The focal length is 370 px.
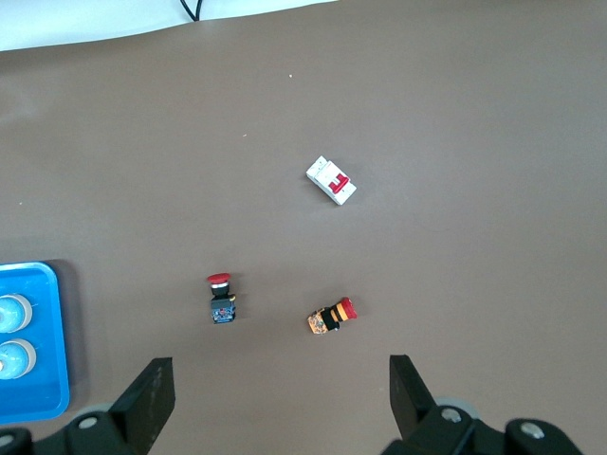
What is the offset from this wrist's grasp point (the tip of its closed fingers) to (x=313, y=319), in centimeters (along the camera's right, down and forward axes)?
(2.3, 9.0, 44.0)

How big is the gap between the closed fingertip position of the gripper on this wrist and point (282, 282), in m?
0.465

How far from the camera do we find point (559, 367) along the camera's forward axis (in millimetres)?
625

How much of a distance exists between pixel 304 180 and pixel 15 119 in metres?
0.510

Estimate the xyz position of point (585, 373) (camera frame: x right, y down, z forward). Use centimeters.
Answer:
(48.1, 24.8, 62.5)

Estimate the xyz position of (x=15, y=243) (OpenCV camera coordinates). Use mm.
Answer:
(-503, 25, 630)

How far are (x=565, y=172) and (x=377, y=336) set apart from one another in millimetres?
427

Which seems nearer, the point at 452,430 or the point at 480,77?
the point at 452,430

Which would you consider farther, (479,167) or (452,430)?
(479,167)

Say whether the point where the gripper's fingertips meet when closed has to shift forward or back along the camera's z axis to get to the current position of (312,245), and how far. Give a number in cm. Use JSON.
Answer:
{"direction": "forward", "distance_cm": 46.2}

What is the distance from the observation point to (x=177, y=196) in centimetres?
62.6

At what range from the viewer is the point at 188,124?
0.625 metres

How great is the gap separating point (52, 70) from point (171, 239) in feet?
1.168

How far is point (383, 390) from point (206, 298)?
13.51 inches

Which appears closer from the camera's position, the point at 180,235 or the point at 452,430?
the point at 452,430

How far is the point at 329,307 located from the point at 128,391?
505mm

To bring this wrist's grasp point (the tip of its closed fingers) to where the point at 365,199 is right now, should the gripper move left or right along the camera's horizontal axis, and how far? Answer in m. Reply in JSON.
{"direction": "right", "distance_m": 0.112}

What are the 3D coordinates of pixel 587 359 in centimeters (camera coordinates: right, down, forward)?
(48.4, 22.5, 62.4)

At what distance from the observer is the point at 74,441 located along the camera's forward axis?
96 mm

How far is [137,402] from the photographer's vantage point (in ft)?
0.381

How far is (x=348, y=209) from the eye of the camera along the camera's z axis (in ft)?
2.049

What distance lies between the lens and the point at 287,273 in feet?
2.056

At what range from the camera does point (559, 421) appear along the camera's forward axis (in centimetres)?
62.6

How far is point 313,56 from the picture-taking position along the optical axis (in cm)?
62.2

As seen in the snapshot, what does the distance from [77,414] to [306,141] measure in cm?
61.9
